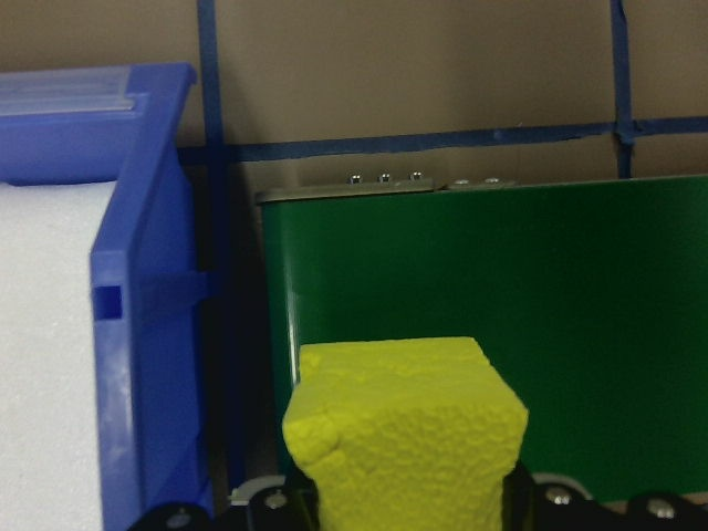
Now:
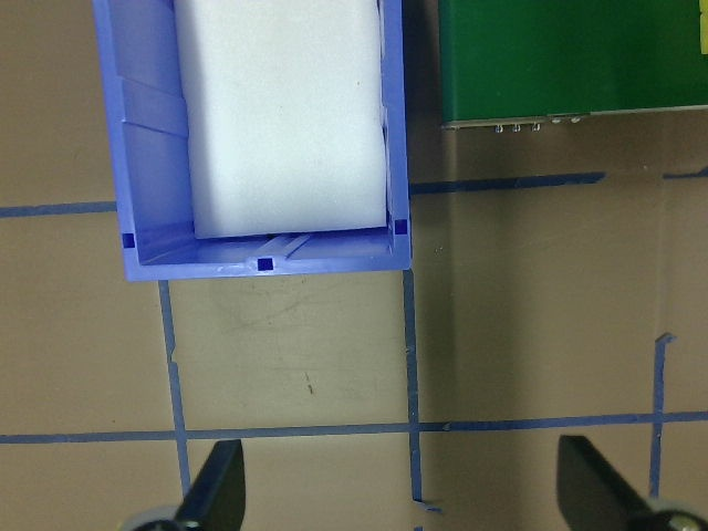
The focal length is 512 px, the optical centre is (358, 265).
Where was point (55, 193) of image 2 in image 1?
out of view
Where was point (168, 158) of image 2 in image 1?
out of view
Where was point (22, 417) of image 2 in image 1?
out of view
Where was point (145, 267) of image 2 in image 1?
out of view
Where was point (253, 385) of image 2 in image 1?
out of view
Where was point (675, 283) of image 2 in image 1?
out of view
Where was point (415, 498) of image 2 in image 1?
out of view
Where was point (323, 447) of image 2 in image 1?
out of view
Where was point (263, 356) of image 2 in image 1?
out of view
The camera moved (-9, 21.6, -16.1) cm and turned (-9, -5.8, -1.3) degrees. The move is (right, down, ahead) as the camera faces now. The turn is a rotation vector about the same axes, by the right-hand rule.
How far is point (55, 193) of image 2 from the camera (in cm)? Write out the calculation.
Match in image 1: out of view, so can't triangulate
Depth by eye ≈ 48.8 cm
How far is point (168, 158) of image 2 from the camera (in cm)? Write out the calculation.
Match in image 1: out of view, so can't triangulate
Depth by eye ≈ 40.8 cm
